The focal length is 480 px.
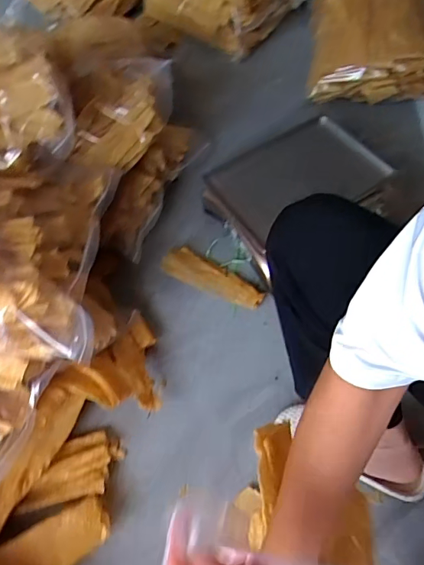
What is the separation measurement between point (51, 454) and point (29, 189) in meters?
0.425

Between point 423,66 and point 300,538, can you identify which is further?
point 423,66

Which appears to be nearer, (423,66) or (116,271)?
(116,271)

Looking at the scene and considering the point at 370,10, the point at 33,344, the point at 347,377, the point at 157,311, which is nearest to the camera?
the point at 347,377

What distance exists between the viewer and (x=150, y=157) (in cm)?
100.8

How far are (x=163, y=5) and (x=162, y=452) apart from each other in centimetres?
128.8

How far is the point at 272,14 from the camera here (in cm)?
129.8

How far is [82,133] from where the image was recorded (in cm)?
88.4

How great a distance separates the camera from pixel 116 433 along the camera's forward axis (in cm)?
82.9

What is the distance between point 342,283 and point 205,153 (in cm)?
60.0

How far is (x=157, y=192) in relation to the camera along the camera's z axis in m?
1.005

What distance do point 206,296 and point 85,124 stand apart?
398mm

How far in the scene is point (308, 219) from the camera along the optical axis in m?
0.511

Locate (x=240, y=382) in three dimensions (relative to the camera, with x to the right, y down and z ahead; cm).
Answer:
(5.1, 18.0, 86.9)

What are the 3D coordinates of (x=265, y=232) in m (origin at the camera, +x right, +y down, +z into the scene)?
(0.103, -0.097, 0.924)

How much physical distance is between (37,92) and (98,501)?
2.115 ft

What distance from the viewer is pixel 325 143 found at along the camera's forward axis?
3.369ft

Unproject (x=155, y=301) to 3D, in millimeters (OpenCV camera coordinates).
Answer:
(-112, 37, 953)

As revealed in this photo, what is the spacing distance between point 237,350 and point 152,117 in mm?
476

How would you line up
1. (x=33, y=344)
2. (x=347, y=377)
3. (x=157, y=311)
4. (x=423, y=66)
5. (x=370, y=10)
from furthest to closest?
(x=370, y=10), (x=423, y=66), (x=157, y=311), (x=33, y=344), (x=347, y=377)

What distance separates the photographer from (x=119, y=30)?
3.902ft

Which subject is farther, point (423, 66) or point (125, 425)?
point (423, 66)

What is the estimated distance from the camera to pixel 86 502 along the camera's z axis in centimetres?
73.1
